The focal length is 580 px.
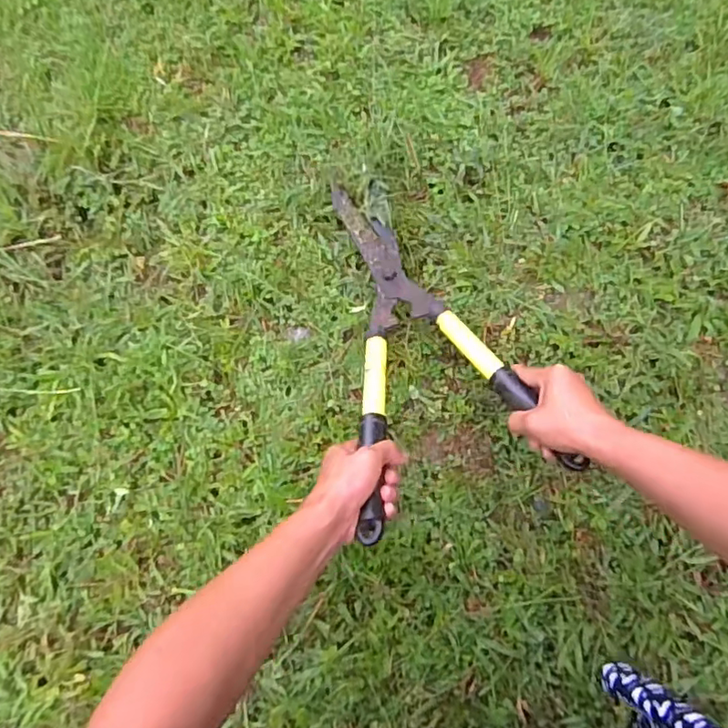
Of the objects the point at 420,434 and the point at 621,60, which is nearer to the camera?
the point at 420,434

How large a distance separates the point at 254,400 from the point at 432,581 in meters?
0.303

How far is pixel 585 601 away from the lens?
61.1 centimetres

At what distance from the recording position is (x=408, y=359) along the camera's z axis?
28.20 inches

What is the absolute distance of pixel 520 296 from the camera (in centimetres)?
74.5

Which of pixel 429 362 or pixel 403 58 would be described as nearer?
pixel 429 362

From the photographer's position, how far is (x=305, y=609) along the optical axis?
2.067 ft

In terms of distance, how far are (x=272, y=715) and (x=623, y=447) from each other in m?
0.450

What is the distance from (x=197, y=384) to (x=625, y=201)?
2.082ft

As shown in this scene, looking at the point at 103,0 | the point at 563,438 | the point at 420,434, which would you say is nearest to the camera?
the point at 563,438

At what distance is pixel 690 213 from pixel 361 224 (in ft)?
1.516

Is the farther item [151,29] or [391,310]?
[151,29]

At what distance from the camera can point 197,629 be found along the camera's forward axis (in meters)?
0.417

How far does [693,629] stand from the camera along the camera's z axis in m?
0.591

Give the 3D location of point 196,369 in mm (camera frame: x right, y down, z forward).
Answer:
(-208, 8, 761)

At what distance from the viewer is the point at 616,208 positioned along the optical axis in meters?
0.794

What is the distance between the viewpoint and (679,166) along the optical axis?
0.825 m

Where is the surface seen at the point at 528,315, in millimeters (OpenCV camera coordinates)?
(213, -62, 732)

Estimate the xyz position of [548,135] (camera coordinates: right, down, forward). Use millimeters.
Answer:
(287, -353, 881)

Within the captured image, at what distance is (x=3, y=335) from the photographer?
816 millimetres

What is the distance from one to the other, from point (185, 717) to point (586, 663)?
418 millimetres

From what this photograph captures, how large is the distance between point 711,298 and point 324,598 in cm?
60.9

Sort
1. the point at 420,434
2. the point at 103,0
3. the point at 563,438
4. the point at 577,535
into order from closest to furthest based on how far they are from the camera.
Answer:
the point at 563,438 → the point at 577,535 → the point at 420,434 → the point at 103,0
